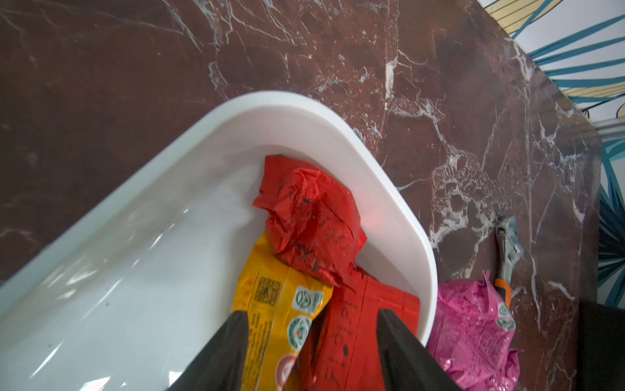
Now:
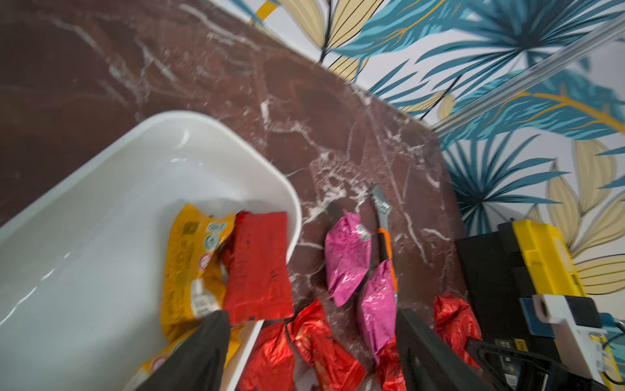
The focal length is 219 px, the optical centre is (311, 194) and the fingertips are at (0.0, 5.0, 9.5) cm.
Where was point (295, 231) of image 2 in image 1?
[424, 332]
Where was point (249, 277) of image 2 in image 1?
out of view
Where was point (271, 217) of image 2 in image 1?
[392, 295]
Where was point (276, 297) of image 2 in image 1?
out of view
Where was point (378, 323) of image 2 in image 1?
out of view
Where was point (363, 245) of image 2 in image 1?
[498, 333]
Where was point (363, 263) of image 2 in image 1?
[490, 360]
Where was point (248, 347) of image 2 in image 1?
out of view
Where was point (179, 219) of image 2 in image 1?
[253, 264]
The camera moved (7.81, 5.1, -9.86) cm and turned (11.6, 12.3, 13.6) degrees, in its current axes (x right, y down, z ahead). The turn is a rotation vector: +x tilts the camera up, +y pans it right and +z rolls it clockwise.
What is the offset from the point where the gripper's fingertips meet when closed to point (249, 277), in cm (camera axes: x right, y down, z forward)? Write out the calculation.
In image 1: out of view, so can't triangulate
Depth by eye ~ 18.5 cm
Right of the camera ~ -5.3 cm
Down from the camera ~ 6.6 cm
Offset = (right, down, depth) - fingertips = (-5.3, 6.6, 18.5) - (0.0, 5.0, 9.5) = (-5.3, 1.6, 9.0) cm
Would closing now pinch that exact spot? no
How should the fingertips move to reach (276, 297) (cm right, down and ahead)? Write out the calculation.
In image 1: out of view, so can't triangulate
Depth by eye ~ 17.7 cm
Right of the camera ~ -2.9 cm
Down from the camera ~ 7.8 cm
Offset = (right, down, depth) - fingertips = (-2.9, 7.8, 17.7) - (0.0, 5.0, 9.5) = (-2.9, 2.8, 8.2) cm
Would closing now pinch that exact spot? no
